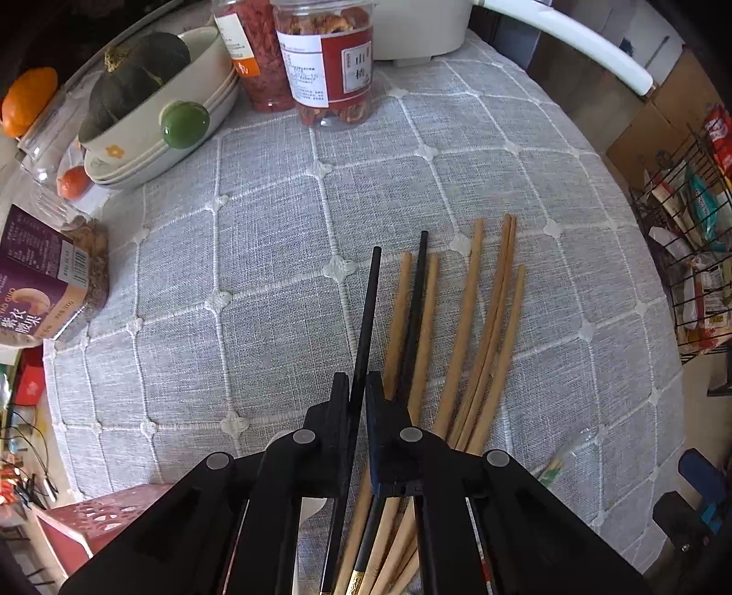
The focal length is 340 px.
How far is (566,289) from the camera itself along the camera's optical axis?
141mm

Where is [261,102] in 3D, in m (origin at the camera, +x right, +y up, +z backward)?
(-0.077, 0.166, -0.172)

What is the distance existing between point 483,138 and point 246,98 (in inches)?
8.03

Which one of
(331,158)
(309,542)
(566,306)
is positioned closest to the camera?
(309,542)

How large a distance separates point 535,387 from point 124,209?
1.086 ft

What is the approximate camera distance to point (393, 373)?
135 mm

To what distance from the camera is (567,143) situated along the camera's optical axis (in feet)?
0.536

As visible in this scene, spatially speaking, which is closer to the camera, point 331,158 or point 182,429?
point 182,429

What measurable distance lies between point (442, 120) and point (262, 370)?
0.211 metres

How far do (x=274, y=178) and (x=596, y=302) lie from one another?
23.0 centimetres

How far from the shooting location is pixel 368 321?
0.468 feet

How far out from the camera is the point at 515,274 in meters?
0.144

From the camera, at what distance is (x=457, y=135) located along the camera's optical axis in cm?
16.7

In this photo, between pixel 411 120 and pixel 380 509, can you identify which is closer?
pixel 380 509

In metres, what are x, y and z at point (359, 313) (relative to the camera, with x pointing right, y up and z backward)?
(0.001, -0.002, -0.145)

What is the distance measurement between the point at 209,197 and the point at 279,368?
127 millimetres

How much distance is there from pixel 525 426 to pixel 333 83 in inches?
9.05

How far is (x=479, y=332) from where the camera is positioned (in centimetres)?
13.9

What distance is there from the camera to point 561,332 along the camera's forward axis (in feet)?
0.444

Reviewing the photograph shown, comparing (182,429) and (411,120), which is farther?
(411,120)

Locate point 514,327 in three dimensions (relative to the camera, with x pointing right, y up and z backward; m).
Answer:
(0.085, -0.010, -0.136)

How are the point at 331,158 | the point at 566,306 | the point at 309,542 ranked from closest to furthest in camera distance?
the point at 309,542 → the point at 566,306 → the point at 331,158

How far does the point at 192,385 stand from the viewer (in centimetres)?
14.1
